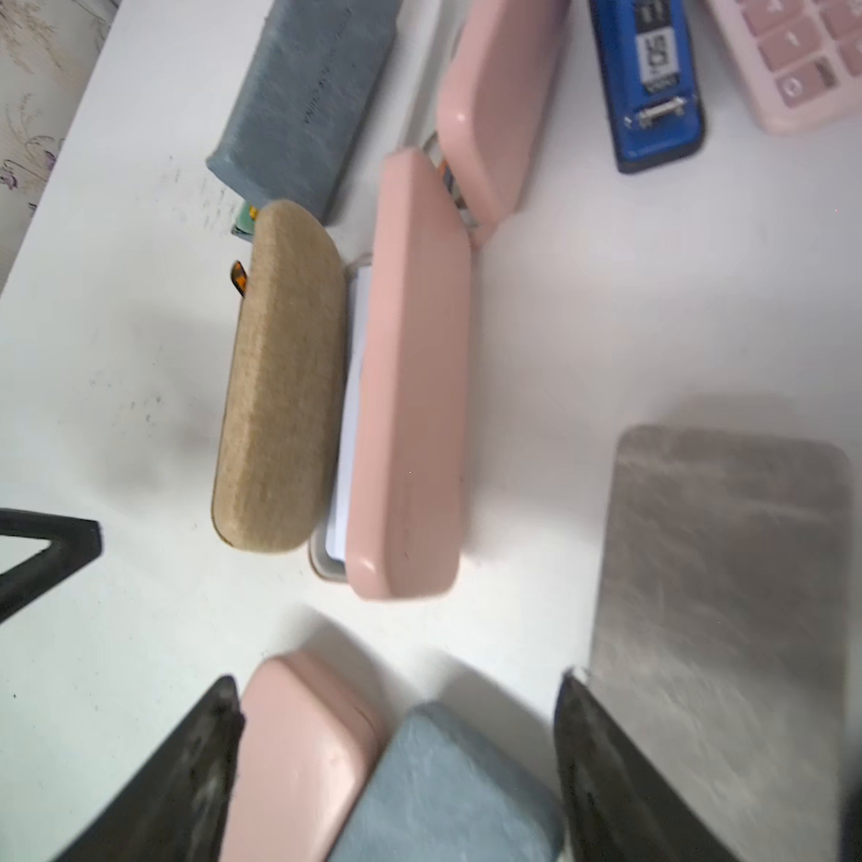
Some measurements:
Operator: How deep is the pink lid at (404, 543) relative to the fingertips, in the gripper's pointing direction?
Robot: 7.0 centimeters
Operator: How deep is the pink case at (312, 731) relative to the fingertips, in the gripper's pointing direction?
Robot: 6.4 centimeters
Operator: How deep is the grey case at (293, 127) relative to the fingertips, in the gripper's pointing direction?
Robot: 24.4 centimeters
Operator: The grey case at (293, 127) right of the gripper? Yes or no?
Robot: no
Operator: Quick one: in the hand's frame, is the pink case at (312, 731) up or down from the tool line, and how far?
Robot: 10.6 centimeters down
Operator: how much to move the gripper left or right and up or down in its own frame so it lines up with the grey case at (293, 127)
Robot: 5.1 centimeters to the left, then 10.8 centimeters up
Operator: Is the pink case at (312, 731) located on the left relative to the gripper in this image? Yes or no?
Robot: yes
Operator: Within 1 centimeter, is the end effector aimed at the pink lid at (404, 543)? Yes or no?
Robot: no
